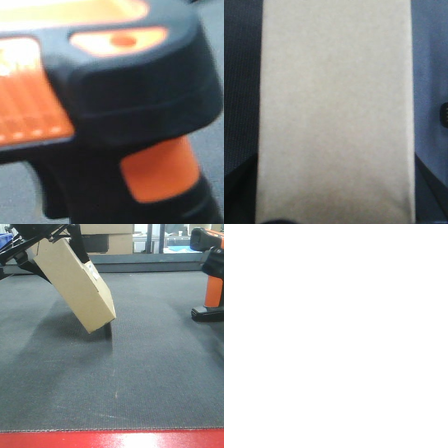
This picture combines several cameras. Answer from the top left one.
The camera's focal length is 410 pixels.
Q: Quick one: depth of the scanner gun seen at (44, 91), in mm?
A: approximately 97 millimeters
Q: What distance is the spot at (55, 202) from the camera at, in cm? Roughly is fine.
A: approximately 13 centimeters
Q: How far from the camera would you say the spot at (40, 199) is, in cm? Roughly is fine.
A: approximately 14 centimeters
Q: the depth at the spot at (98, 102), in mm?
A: approximately 98 millimeters
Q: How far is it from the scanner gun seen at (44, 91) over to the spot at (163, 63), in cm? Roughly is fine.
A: approximately 3 centimeters
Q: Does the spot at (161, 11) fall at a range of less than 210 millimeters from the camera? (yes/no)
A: yes
